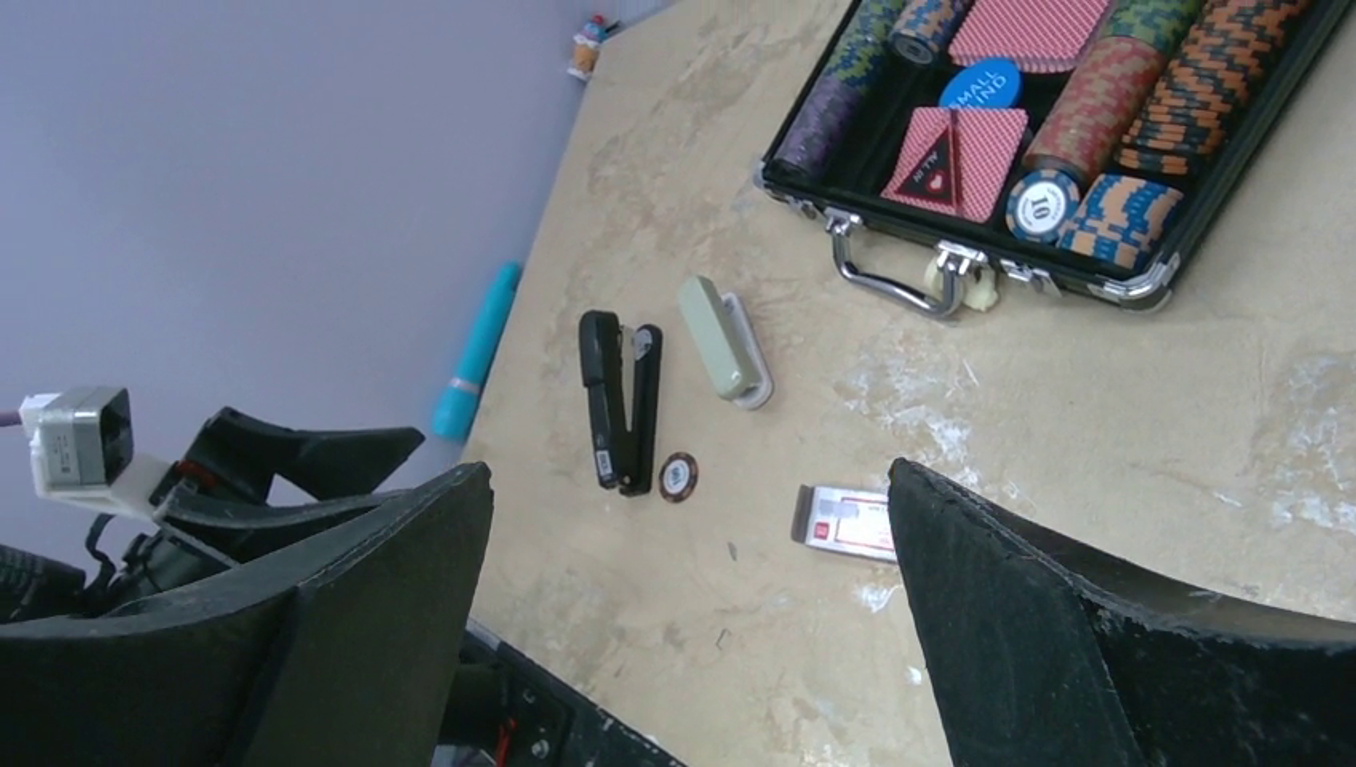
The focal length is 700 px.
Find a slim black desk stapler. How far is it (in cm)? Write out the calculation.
Pixel: (619, 352)
Opposite edges: (620, 325), (620, 492)
Size in the image = 492 − 325 = 167 px
Real size ≈ 14.2 cm
Distance = focal length × real size ÷ size in the image = 700 × 14.2 ÷ 167 = 59.5 cm
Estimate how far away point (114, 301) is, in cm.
62.7
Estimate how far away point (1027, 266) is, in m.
0.353
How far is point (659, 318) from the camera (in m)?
0.619
